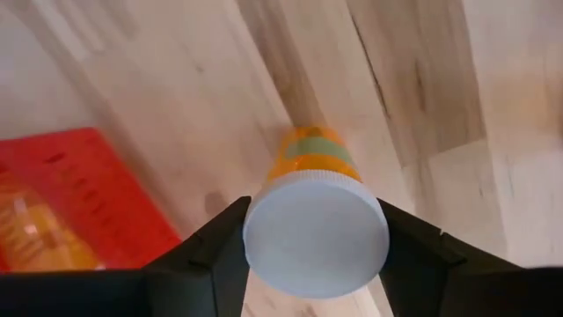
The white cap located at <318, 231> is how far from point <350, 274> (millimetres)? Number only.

19

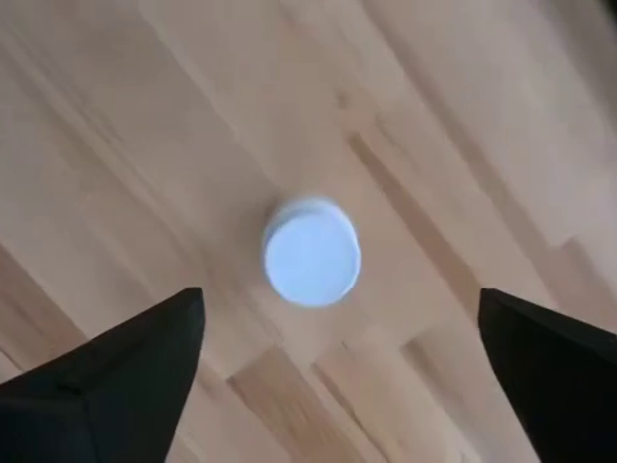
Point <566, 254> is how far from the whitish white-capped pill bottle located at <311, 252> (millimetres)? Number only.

160

